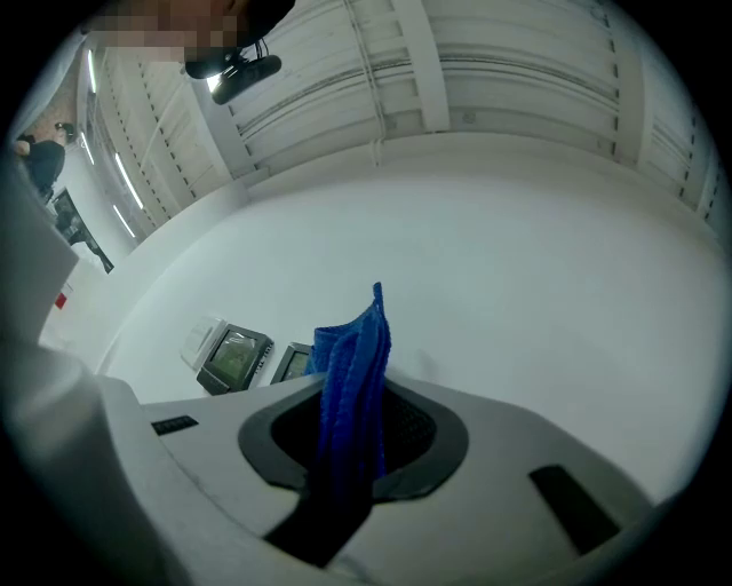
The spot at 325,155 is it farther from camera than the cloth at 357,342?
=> Yes
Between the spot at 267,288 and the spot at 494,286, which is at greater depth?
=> The spot at 267,288
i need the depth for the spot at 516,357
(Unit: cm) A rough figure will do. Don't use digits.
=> Ten centimetres
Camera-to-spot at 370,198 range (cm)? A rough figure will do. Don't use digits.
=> Forty centimetres
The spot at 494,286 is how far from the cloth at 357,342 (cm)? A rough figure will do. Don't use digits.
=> Fifteen centimetres
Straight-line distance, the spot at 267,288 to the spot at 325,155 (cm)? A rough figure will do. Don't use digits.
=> One hundred forty-nine centimetres
